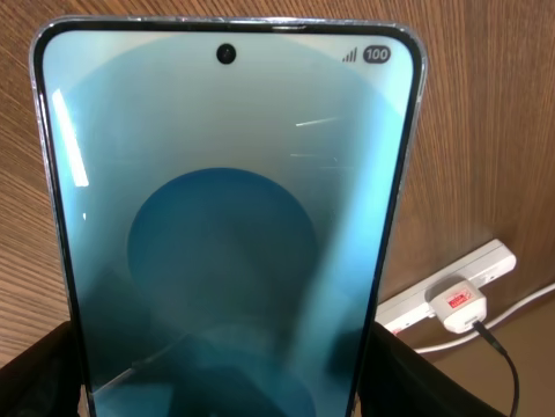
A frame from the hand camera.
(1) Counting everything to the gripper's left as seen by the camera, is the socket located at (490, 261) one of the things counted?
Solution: no
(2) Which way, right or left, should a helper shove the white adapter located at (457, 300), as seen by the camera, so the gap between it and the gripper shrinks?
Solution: left
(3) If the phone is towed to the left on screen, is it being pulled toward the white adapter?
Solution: no
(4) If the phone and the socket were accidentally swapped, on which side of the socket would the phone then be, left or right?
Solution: right
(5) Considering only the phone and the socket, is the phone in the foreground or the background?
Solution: the foreground
